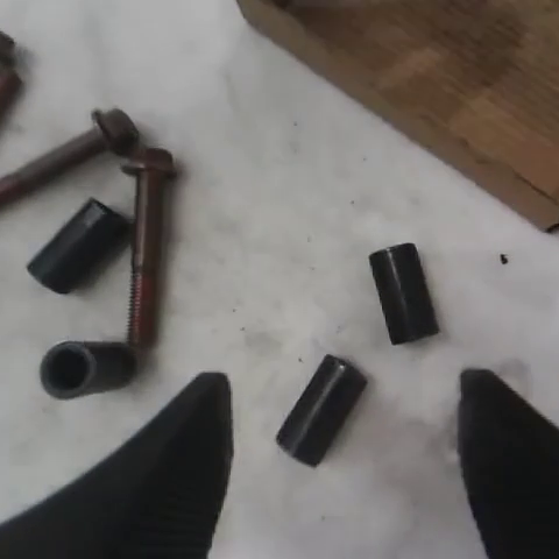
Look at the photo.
Q1. How far into the scene is the bench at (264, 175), counting from the camera?
A1. That's 227 millimetres.

Q2. width of the sleeve?
A2. I'd estimate 18 millimetres.

Q3. Please estimate the real-world length of the sleeve, taking its longest visible dimension.
A3. I'd say 36 millimetres.

Q4. Compare the depth of the cardboard box and the sleeve; which is closer to the camera?
A4. the sleeve

